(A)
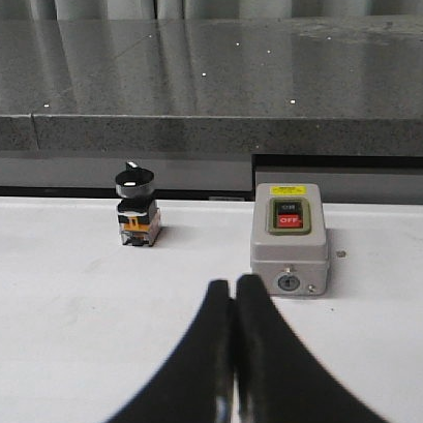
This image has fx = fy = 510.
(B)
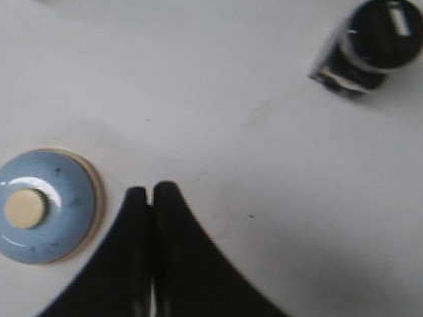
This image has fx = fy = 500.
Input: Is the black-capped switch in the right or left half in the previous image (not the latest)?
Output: left
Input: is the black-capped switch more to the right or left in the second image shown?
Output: right
